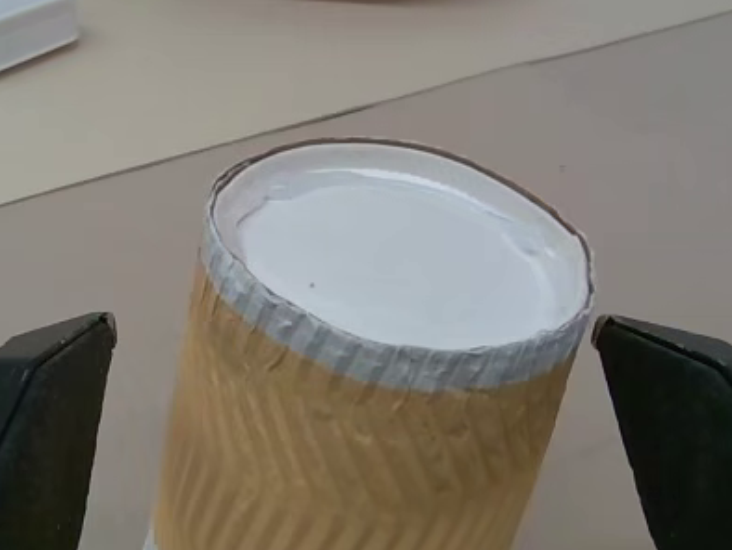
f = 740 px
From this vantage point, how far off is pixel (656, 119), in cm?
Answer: 38.2 centimeters from the camera.
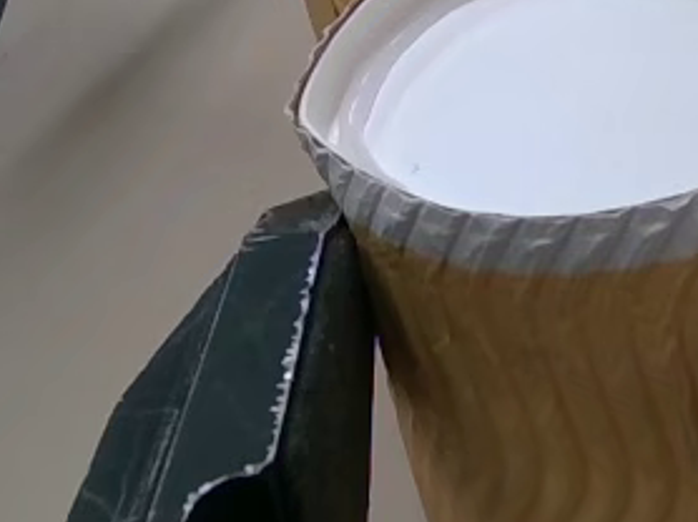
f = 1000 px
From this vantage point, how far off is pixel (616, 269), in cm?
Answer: 7.2 centimeters from the camera.
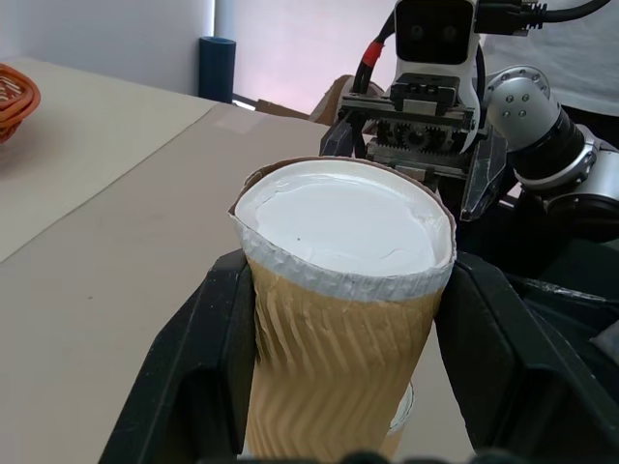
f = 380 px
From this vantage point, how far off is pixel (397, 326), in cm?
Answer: 7.4 centimeters from the camera.
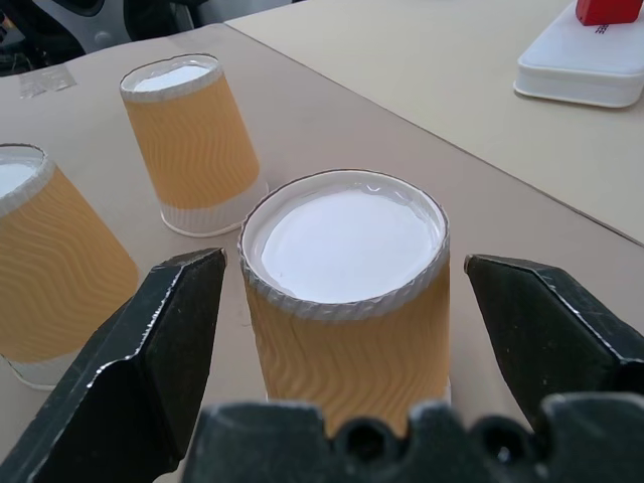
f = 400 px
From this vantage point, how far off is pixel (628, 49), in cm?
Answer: 30.6 centimeters from the camera.
